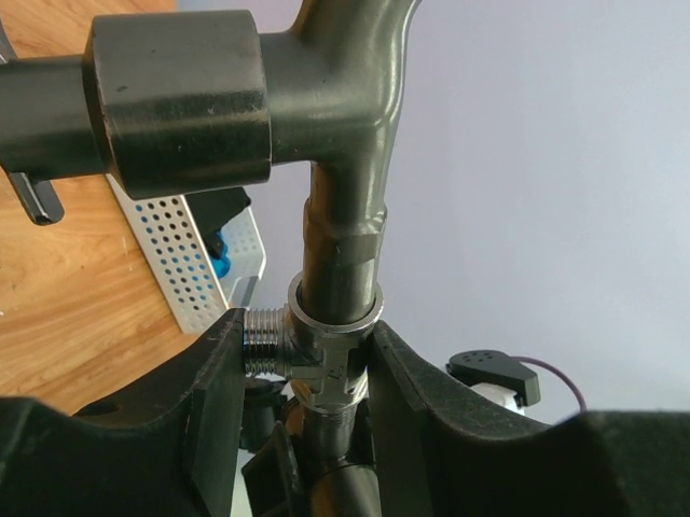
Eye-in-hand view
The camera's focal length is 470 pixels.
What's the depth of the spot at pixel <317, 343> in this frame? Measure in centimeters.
12.4 cm
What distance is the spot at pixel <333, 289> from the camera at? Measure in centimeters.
11.4 cm
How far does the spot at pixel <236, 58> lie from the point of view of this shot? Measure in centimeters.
8.0 cm
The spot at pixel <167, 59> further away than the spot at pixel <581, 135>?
Nope
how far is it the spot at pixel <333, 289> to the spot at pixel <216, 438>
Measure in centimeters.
4.4 cm
